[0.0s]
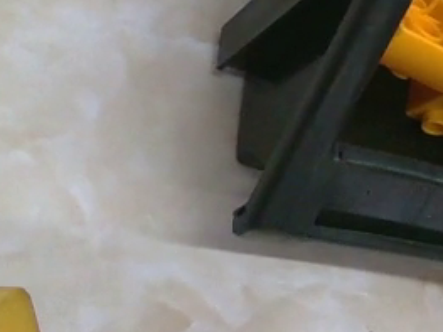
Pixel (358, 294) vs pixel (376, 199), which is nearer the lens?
pixel (376, 199)

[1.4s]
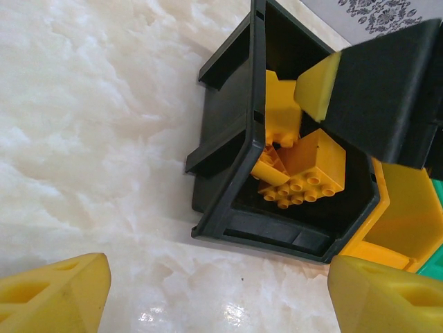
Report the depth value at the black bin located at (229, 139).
15.7 cm

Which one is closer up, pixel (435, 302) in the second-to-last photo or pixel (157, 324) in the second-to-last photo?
pixel (157, 324) in the second-to-last photo

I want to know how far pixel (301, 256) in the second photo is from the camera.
19.5 cm

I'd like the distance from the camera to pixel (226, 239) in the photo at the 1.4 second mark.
16.4 cm

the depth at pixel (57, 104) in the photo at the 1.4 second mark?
16.6 cm

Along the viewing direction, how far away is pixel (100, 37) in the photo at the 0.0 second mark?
17.9 cm

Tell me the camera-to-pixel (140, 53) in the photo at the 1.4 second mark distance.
21.8 cm

